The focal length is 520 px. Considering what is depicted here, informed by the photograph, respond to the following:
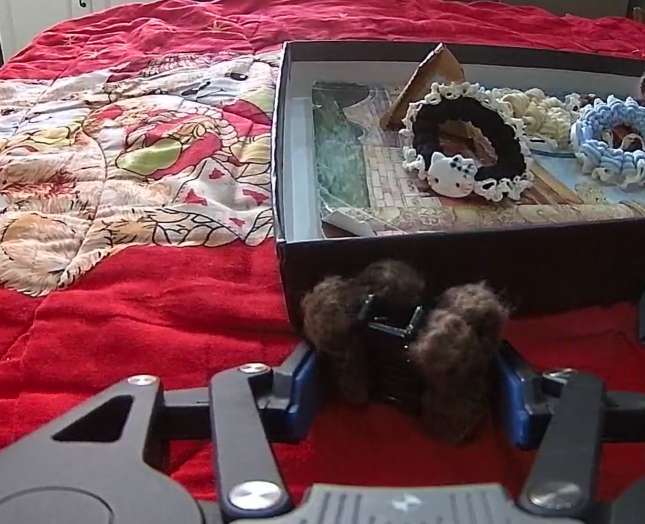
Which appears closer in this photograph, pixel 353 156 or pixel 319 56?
pixel 353 156

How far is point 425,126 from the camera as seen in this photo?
0.816ft

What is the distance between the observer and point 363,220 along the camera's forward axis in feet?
0.71

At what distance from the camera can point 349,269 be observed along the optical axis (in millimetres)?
154

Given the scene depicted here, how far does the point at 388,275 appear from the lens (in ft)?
0.47

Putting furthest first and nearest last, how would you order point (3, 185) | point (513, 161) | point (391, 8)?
point (391, 8) → point (3, 185) → point (513, 161)

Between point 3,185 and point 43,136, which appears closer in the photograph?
point 3,185

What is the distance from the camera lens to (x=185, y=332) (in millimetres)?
178

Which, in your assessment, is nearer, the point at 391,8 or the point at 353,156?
the point at 353,156

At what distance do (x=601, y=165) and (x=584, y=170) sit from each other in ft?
0.04

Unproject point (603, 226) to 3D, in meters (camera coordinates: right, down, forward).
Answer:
(0.093, -0.011, 0.153)

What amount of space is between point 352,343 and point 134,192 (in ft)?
0.53

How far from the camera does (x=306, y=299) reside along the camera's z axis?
0.462ft

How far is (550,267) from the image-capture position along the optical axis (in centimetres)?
16.2

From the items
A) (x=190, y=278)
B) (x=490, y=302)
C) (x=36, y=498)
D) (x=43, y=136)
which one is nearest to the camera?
(x=36, y=498)

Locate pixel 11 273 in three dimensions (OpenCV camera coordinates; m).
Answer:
(-0.140, 0.008, 0.199)

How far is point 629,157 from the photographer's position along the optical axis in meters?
0.23

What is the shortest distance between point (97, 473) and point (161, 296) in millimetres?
129

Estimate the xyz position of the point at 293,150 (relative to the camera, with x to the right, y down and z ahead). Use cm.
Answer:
(-1.5, -5.5, 25.4)

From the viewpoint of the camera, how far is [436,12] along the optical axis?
1.756 feet

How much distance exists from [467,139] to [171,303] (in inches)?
6.71

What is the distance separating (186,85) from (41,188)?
0.15 m

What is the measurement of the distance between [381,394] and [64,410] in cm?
10.3
